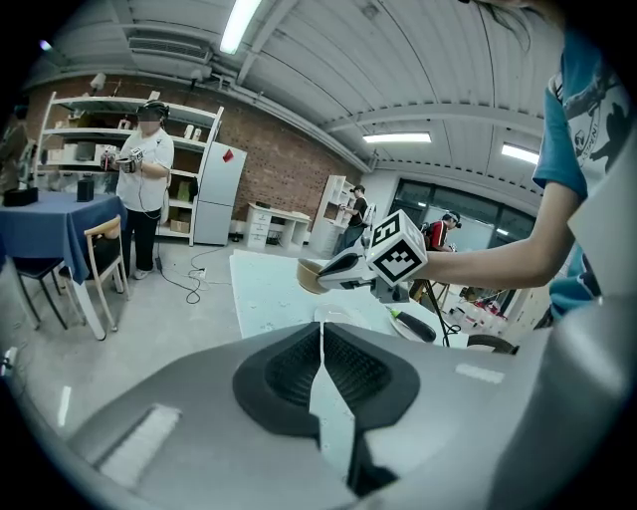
In terms of distance from the camera, does the surface at (243, 211) exceed the surface at (374, 230)?
Yep
What distance separates the surface at (351, 187) from the camera, in m? Digits only.
3.84
How far away does the surface at (364, 153) sit from the point where this was shot, in m? Digits only.
3.66
Distance, the surface at (294, 251) to the surface at (364, 153), in m? Digits only.
3.27
distance camera the surface at (250, 245)
(Unit: m) Digits only.
2.52
what is distance of the surface at (253, 160) to the camera
(Unit: m) Digits only.
2.41
Depth of the surface at (294, 251) from the viewer, in m? Digits only.
3.09
